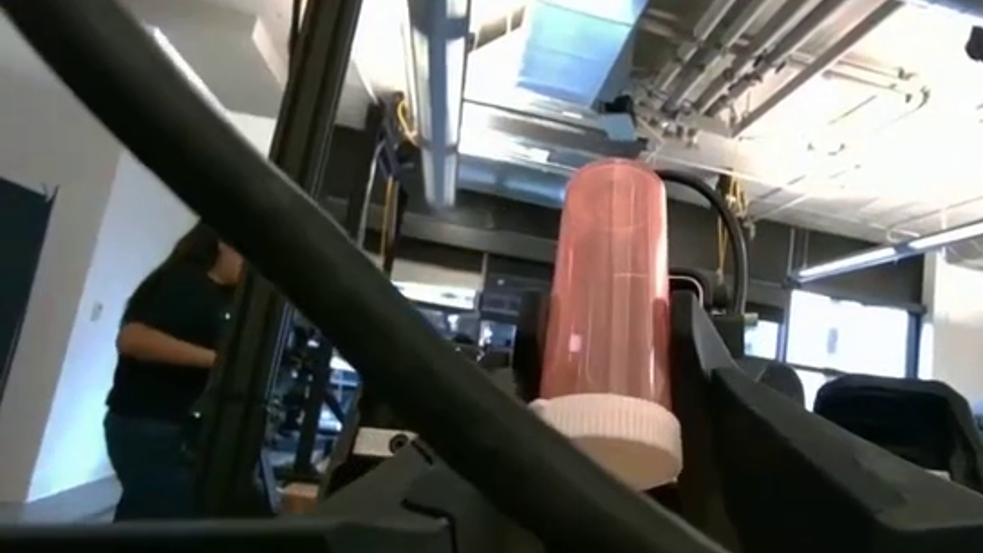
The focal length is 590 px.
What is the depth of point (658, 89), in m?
3.992
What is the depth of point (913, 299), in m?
5.149
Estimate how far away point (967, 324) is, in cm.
467.7
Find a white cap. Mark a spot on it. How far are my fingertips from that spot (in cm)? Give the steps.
Where the fingertips would meet: pixel (631, 399), depth ≈ 10.9 cm
White cap: pixel (620, 427), depth ≈ 8.8 cm
Ahead = object depth - fingertip depth = 8.8 - 10.9 = -2.1 cm
Right of the fingertips ≈ -0.4 cm
Down from the fingertips ≈ 0.1 cm
Total distance = √(ahead² + right² + down²) = √((-2.1)² + (-0.4)² + 0.1²) = 2.1 cm
